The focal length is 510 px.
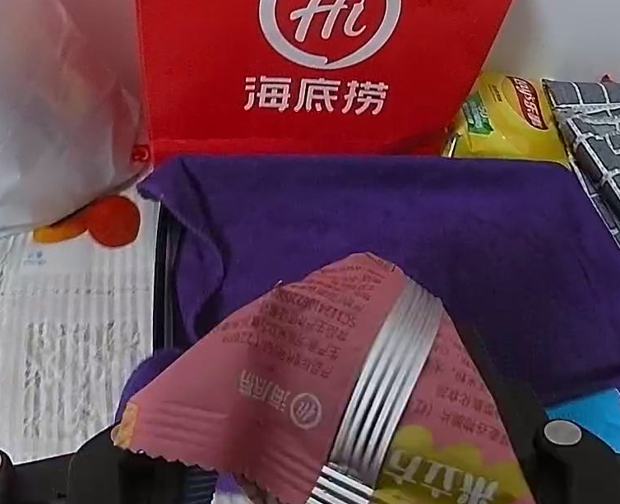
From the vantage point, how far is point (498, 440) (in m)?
0.070

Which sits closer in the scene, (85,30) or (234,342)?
(234,342)

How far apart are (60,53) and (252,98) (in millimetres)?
130

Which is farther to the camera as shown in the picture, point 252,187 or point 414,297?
point 252,187

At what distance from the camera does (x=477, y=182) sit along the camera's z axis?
0.388m

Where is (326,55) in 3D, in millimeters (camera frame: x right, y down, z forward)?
(9, -121, 296)

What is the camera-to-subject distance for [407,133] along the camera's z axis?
0.360 meters

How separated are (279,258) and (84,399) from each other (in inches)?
6.23

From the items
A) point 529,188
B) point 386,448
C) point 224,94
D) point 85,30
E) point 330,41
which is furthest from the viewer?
point 529,188

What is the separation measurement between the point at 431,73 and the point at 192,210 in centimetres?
18.4

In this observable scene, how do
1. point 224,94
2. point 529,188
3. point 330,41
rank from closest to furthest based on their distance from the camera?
point 330,41
point 224,94
point 529,188

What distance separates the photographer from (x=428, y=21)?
0.930 feet

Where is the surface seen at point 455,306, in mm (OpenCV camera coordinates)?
(98, 38, 335)

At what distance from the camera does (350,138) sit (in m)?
0.357

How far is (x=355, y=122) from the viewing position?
13.56 inches

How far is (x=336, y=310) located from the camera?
0.290ft

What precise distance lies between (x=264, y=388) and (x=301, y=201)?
0.295m

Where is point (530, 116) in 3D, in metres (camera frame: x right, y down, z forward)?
(0.204, -0.124, 0.425)

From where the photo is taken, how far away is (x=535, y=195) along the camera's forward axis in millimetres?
393

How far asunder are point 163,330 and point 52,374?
82 millimetres

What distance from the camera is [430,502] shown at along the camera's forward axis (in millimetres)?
64

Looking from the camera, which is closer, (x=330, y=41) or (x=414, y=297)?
(x=414, y=297)

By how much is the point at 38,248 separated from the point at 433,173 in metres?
0.300
